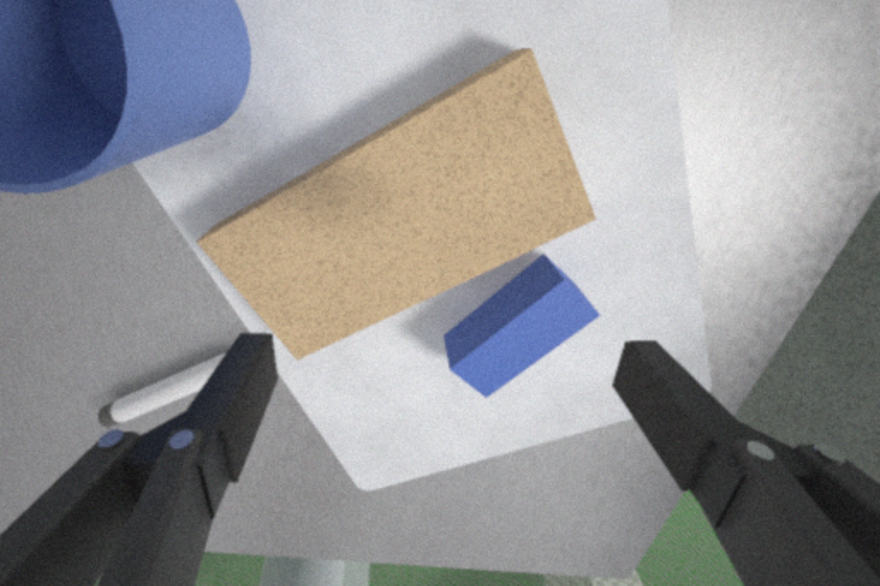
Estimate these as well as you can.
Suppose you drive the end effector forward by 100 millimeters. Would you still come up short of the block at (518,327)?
no
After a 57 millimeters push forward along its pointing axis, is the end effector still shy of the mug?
yes
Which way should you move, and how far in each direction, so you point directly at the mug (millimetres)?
I'd say 176 millimeters left and 103 millimeters up.
